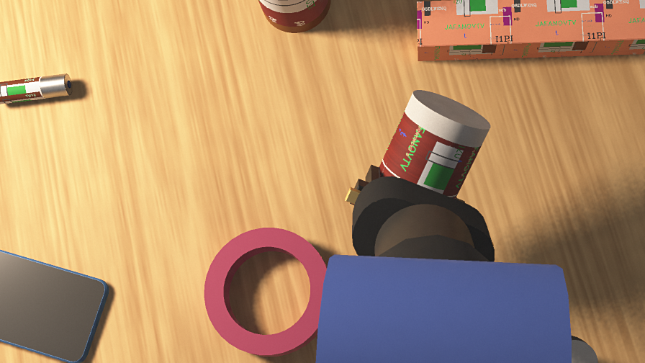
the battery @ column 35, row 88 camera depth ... 33.7 inches
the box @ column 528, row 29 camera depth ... 31.4 inches
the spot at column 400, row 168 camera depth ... 26.5 inches
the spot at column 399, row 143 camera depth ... 26.6 inches
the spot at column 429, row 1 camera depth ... 32.1 inches
